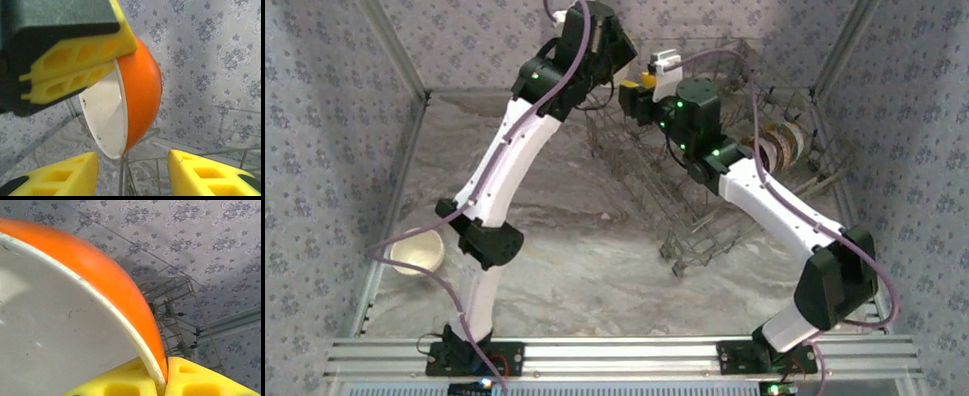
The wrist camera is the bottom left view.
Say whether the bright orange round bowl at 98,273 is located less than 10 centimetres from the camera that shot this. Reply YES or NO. YES
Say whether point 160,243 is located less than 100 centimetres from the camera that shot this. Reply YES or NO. YES
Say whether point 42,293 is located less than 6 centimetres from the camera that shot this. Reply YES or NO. NO
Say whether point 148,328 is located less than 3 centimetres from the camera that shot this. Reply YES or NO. NO
